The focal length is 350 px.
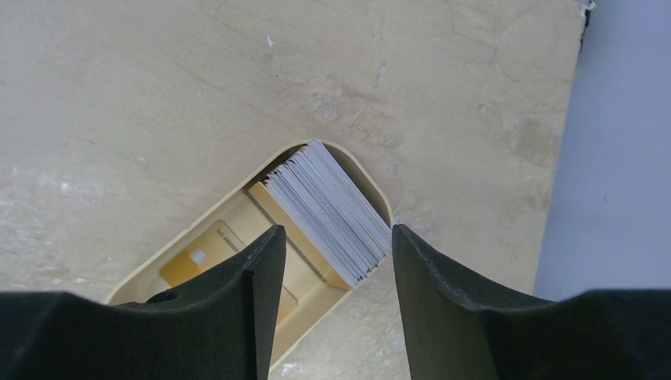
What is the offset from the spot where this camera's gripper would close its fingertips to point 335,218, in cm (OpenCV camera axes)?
(-0.2, -0.1, 6.1)

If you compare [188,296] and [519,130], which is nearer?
[188,296]

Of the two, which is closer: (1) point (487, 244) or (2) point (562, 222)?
(1) point (487, 244)

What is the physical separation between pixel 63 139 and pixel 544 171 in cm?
39.1

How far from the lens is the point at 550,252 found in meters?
0.333

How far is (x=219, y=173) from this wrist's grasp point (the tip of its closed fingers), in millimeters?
132

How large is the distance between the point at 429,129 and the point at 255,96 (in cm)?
14.4

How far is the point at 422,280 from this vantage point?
0.314 feet

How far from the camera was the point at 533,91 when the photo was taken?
32.5cm

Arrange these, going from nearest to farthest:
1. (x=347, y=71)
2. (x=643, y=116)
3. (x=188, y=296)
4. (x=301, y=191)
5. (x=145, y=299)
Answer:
(x=188, y=296) < (x=301, y=191) < (x=145, y=299) < (x=347, y=71) < (x=643, y=116)

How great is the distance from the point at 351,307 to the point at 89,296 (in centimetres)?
18.3

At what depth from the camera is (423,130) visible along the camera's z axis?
0.957 feet

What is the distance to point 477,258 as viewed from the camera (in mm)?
308

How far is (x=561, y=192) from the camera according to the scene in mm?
337

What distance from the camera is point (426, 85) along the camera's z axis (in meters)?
0.292

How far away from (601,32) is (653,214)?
0.207 meters

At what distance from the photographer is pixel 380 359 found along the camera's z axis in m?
0.282

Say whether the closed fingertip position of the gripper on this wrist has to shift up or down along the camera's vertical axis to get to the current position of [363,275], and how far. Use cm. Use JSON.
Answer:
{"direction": "down", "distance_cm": 3.5}

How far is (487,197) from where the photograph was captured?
12.24 inches

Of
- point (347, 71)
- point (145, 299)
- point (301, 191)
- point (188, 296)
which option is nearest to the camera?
point (188, 296)

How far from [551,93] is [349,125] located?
21.1 cm

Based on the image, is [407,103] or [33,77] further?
[407,103]

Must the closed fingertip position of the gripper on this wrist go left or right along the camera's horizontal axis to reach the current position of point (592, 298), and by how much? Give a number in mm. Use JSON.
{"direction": "right", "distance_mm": 28}

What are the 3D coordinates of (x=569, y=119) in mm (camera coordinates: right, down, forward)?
(227, -77, 340)

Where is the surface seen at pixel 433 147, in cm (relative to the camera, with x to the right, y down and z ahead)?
(7.8, -4.1, 29.4)

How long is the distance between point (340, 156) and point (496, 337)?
0.745ft

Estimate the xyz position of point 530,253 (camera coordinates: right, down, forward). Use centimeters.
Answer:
(17.9, 5.5, 32.5)
